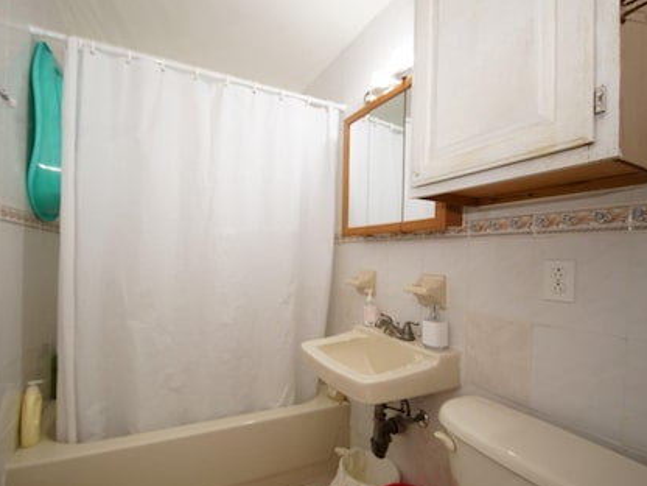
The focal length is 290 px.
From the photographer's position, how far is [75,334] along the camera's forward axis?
984mm

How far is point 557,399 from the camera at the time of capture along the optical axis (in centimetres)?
80

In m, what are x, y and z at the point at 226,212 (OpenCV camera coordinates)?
(-0.47, -0.13, 1.28)

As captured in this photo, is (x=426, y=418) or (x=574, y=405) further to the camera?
(x=426, y=418)

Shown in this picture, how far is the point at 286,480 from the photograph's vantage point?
1285 millimetres

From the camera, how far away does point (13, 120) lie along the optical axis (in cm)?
92

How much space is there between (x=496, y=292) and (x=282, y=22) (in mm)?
1522

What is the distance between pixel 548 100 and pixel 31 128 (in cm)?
167

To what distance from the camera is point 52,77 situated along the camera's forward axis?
1.10 meters

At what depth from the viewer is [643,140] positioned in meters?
0.61

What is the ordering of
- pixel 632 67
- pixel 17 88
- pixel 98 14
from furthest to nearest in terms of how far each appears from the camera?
pixel 98 14 > pixel 17 88 > pixel 632 67

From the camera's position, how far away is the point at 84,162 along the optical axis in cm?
101

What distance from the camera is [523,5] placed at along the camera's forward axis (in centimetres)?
68

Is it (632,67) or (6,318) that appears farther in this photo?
(6,318)

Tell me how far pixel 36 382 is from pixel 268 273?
103 centimetres

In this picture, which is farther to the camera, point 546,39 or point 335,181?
point 335,181

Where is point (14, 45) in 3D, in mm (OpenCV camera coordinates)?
(-1099, -686, 917)

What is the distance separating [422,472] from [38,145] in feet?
6.25

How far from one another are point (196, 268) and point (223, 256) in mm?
126

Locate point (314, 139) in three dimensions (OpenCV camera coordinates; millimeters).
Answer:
(-81, -514, 1516)

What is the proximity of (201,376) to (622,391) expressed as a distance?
52.1 inches

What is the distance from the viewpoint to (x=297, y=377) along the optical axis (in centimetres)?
147

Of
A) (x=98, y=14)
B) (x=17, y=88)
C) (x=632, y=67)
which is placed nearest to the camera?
(x=632, y=67)
